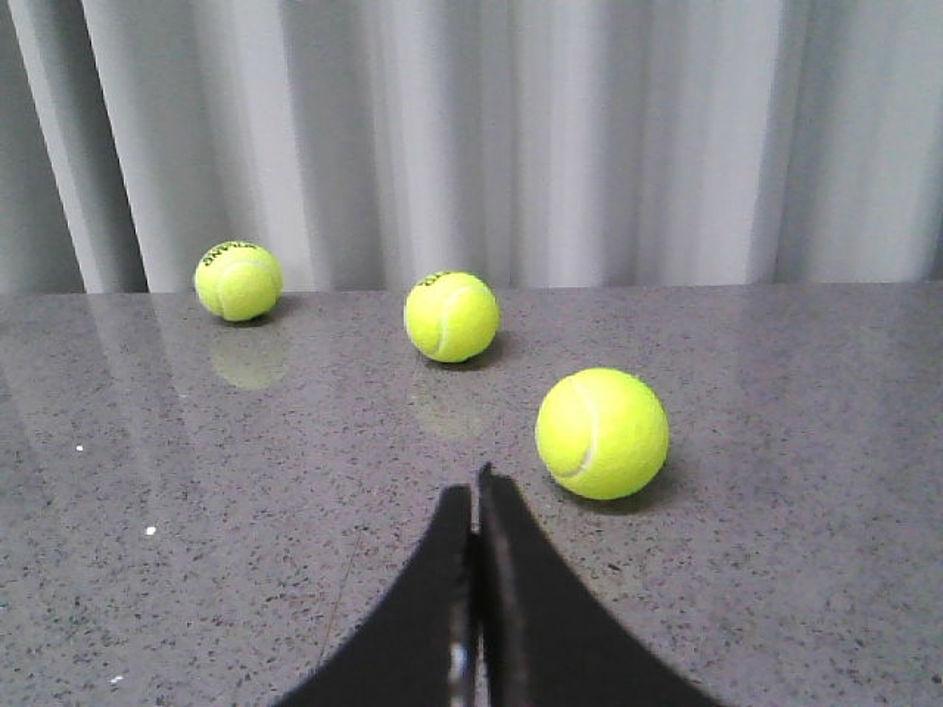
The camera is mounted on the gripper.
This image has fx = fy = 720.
For the tennis ball at x=603, y=430, is its width over 0.2m? Return a boolean.
Answer: False
Give me the range from the camera to the tennis ball at x=603, y=430.
Answer: 0.351m
